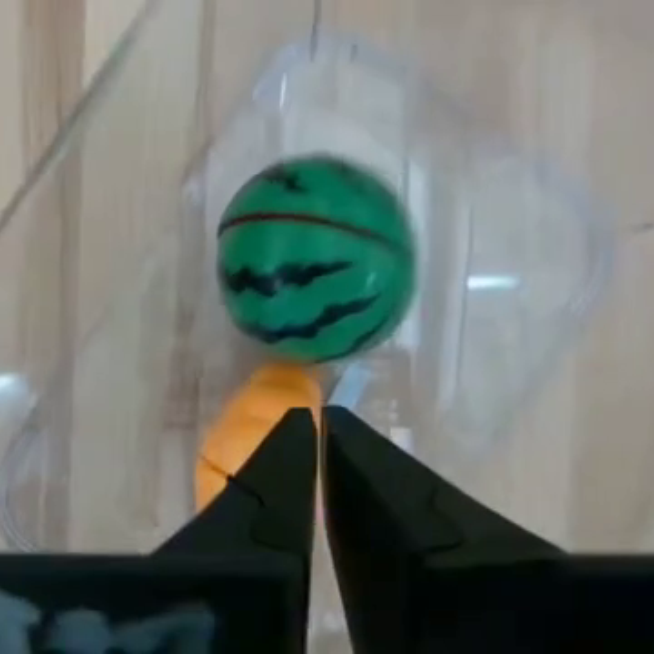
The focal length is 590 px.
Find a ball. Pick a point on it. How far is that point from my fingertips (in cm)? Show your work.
Where the fingertips would meet: at (314, 430), depth ≈ 10.9 cm
Ball: at (317, 246), depth ≈ 15.1 cm
Ahead = object depth - fingertip depth = 15.1 - 10.9 = 4.2 cm
Right of the fingertips ≈ 0.5 cm
Down from the fingertips ≈ -4.0 cm
Total distance = √(ahead² + right² + down²) = √(4.2² + 0.5² + (-4.0)²) = 5.8 cm
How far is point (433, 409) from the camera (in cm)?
21.5
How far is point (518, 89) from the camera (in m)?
0.212
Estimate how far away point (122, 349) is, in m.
0.215
